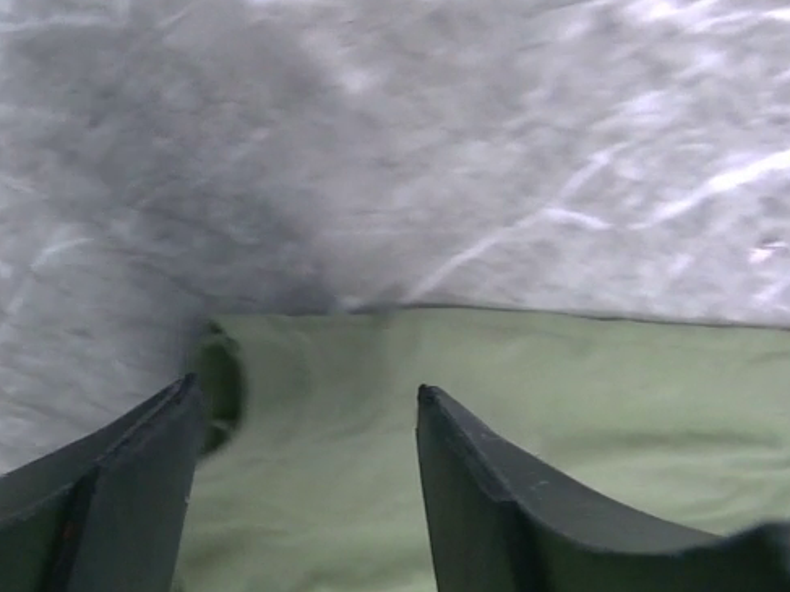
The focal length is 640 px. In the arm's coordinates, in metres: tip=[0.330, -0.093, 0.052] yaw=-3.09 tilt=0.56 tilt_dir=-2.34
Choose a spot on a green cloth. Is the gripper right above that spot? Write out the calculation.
Green cloth: pixel (714, 428)
Where the gripper would land: (253, 318)
Offset right in the picture ≈ 0.235 m
Offset up in the picture ≈ -0.114 m
Picture right, in the arm's axes = (cos(yaw), sin(yaw)) = (cos(-3.09), sin(-3.09)) = (-0.999, -0.052)
Picture up, in the arm's axes = (-sin(yaw), cos(yaw)) = (0.052, -0.999)
Move = offset right * picture right + offset up * picture up = 0.235 * (-0.999, -0.052) + (-0.114) * (0.052, -0.999) = (-0.241, 0.102) m
Goal = tip + move = (0.330, -0.093) + (-0.241, 0.102) = (0.089, 0.009) m
Distance to move = sqrt((-0.241)^2 + 0.102^2) = 0.262 m
Lined up (within 0.02 m)? 0.262 >= 0.02, so no
